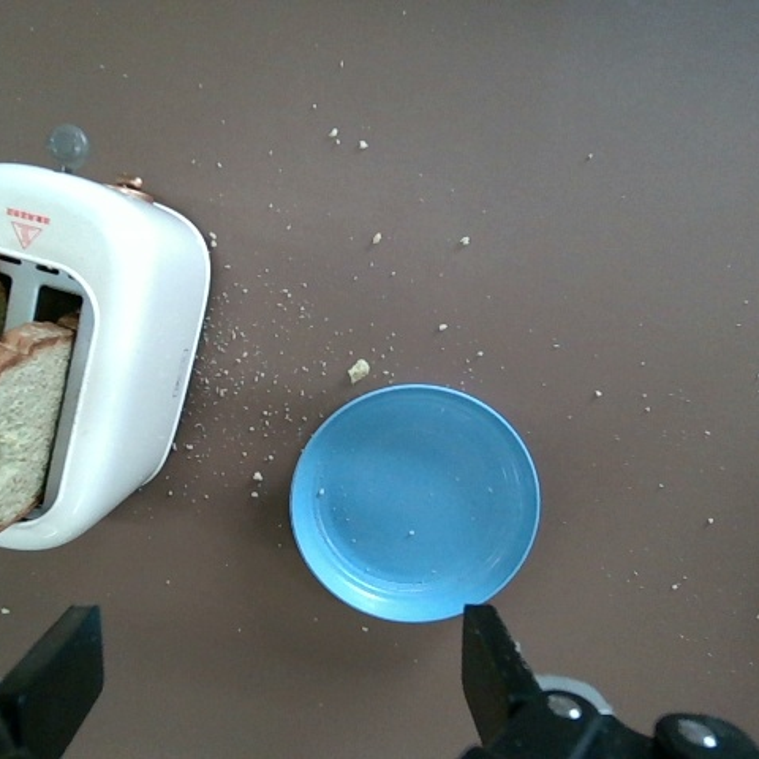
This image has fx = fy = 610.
- Should the camera swing right or left to carry the toaster away from the centre of the view?
- right
- Would the toaster be in the half of this photo touching the neighbouring image if the neighbour went on the left?
- yes
